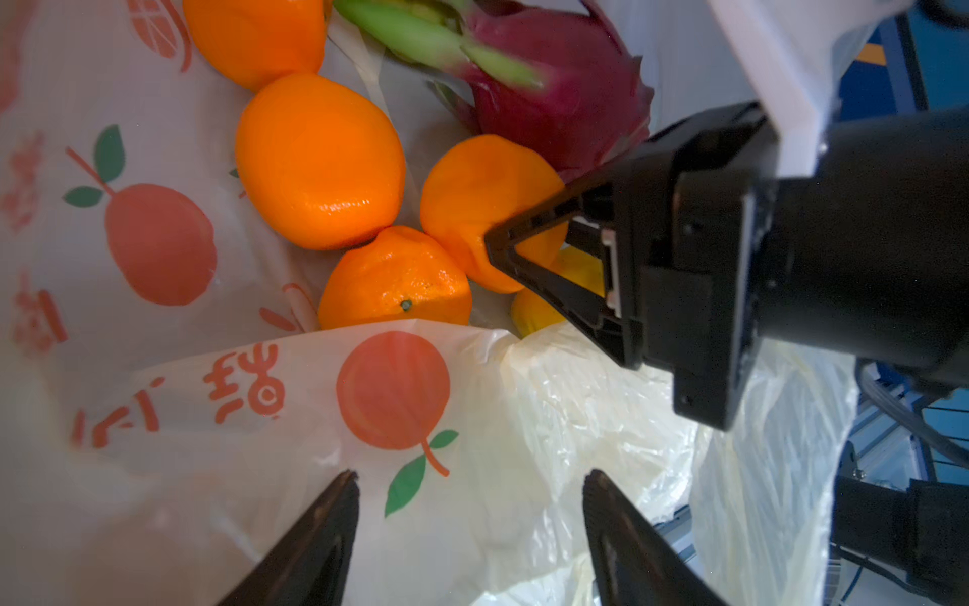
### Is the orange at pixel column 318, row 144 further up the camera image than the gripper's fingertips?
yes

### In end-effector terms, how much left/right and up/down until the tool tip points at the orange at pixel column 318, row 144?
left 0.065 meters, up 0.078 meters

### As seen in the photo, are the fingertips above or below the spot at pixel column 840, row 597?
above

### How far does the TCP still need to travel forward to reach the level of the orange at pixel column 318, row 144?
0.091 meters

